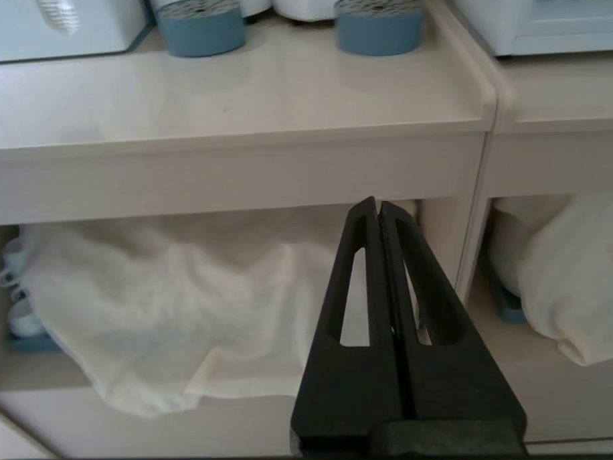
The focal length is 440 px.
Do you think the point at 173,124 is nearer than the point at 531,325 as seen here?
Yes

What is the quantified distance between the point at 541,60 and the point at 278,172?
36.2 cm

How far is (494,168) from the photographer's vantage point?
48.0cm

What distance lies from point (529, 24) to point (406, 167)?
231 millimetres

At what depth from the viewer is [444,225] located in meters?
0.591

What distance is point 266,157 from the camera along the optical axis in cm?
46.9

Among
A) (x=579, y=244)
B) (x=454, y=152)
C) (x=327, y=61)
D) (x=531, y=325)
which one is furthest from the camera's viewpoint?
(x=531, y=325)

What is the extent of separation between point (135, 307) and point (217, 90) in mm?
437

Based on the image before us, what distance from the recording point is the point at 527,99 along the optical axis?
18.16 inches

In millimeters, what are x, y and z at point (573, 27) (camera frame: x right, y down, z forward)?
(319, -241, 495)

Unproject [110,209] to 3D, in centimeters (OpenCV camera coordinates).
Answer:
(-22.2, -2.4, 52.2)

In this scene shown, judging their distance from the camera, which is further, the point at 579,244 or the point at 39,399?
the point at 39,399

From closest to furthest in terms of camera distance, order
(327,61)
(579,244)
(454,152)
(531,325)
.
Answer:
(454,152)
(327,61)
(579,244)
(531,325)

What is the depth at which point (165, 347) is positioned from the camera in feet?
2.708

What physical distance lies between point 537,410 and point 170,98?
90.7cm

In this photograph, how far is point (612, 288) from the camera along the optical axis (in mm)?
713

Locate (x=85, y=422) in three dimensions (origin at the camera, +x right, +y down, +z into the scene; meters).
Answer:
(-0.439, 0.386, 0.910)

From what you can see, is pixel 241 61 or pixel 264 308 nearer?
pixel 241 61

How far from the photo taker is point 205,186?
1.630ft

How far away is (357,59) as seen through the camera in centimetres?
57.5

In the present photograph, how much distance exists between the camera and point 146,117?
49.7cm

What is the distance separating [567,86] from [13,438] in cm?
113.6

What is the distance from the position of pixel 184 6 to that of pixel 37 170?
12.82 inches
